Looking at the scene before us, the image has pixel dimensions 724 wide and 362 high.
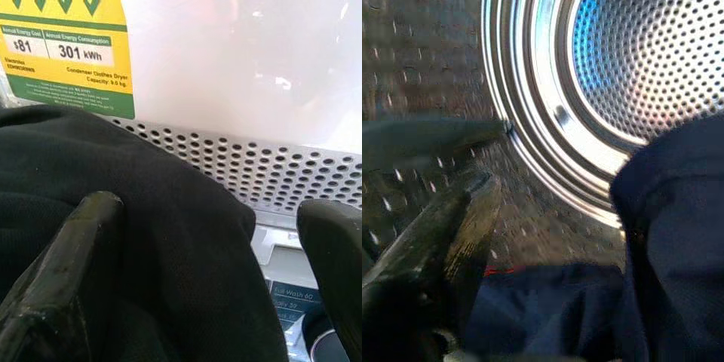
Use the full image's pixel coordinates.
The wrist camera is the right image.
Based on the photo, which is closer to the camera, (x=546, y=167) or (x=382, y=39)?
(x=382, y=39)

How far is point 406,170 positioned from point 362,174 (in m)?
0.06

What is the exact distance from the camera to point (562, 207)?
50.7 centimetres

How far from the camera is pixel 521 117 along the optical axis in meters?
0.56

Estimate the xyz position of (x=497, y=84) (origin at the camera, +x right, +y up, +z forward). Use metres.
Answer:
(-0.082, 0.175, 0.558)

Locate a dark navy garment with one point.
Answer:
[712, 226]

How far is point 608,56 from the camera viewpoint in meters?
0.51

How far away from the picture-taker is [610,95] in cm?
51.5

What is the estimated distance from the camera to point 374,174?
36.1 centimetres

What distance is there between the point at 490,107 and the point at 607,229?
309 mm

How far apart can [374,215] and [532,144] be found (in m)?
0.29

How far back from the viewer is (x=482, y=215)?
81mm

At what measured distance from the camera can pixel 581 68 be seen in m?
0.54

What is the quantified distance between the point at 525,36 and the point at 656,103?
256mm

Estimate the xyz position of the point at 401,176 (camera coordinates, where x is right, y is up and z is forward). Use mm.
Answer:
(-179, 6, 397)

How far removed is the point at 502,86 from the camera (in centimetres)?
55.7
